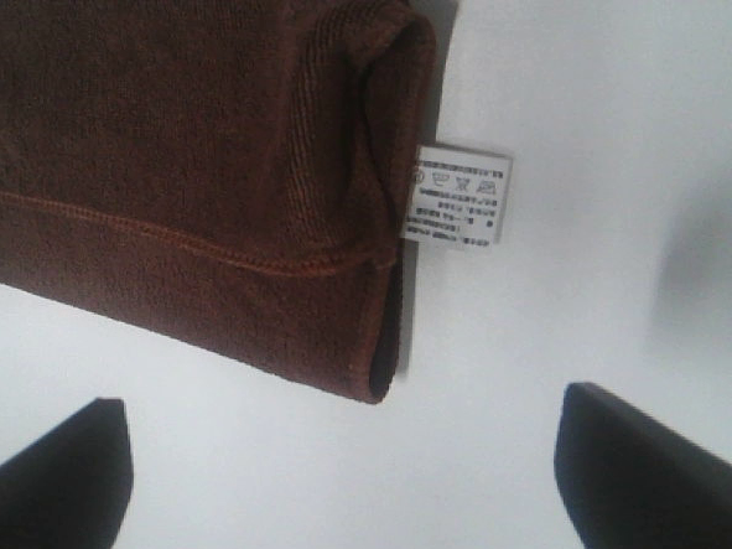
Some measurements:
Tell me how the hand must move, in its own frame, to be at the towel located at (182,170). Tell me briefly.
To get to the towel located at (182,170): 45 mm left, 35 mm up and 86 mm forward.
